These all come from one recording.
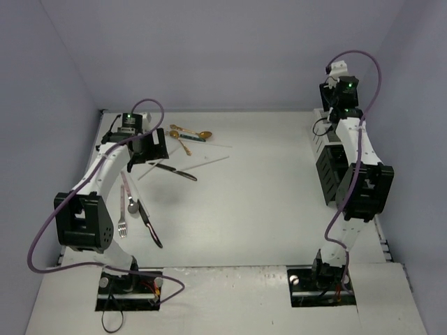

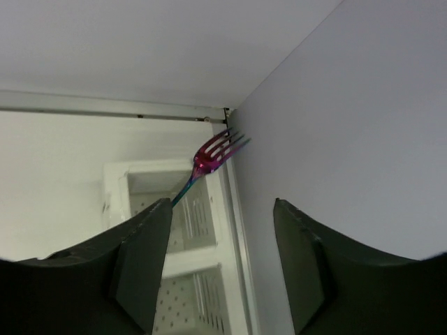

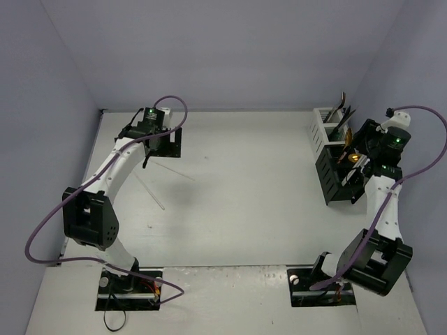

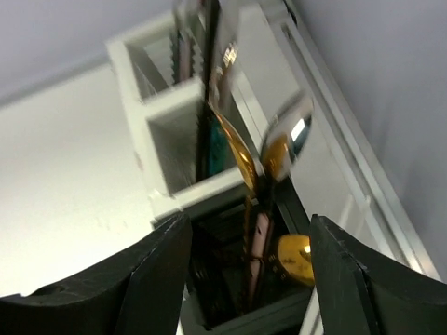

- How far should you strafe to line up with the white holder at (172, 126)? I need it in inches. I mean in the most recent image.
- 2.6in to the left
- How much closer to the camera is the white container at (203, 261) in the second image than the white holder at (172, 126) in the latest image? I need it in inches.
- 3.0in
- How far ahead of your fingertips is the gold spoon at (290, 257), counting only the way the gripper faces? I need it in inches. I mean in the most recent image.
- About 1.4in
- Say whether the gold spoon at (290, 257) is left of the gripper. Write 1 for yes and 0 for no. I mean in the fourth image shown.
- 0
